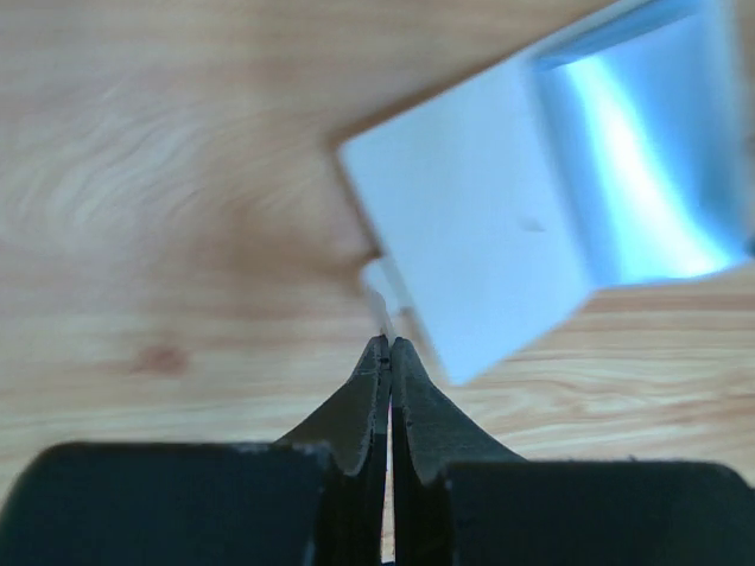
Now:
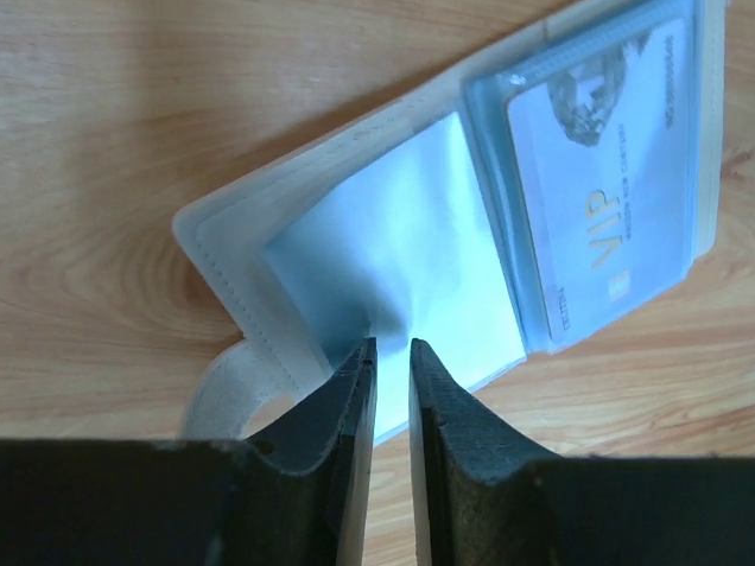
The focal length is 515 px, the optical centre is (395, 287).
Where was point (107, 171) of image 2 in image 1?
[299, 140]
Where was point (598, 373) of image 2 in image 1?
[661, 329]
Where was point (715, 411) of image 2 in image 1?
out of view
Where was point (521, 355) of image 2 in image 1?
[583, 301]
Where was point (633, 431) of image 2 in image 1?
[703, 395]
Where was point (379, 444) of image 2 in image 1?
[474, 372]
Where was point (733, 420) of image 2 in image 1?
out of view
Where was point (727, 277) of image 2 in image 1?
out of view
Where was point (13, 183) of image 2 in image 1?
[247, 147]
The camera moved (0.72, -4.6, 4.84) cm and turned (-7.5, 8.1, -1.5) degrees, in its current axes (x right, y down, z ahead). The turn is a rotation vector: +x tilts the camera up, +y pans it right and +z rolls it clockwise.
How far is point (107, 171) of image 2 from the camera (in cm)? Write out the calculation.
Same point in image 1: (299, 140)
Lens distortion: small
Corrected for the turn = (299, 140) rotated by (7.5, -8.1, 1.5) degrees = (219, 53)
Parallax in y = 53 − 171 = -118 px
Pixels from centre = 53 − 287 = -234 px
Depth = (focal length × move down − pixels from centre × move ahead) / parallax = (515 × (-4.6) − (-234) × 4.84) / (-118) = (-2369 − (-1132.56)) / (-118) = -1236.44 / (-118) = 10.5 cm
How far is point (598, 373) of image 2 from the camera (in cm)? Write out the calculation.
Same point in image 1: (661, 329)
Lens distortion: small
Corrected for the turn = (661, 329) rotated by (7.5, -8.1, 1.5) degrees = (574, 266)
Parallax in y = 266 − 373 = -107 px
Pixels from centre = 266 − 287 = -21 px
Depth = (focal length × move down − pixels from centre × move ahead) / parallax = (515 × (-4.6) − (-21) × 4.84) / (-107) = (-2369 − (-101.64)) / (-107) = -2267.36 / (-107) = 21.2 cm
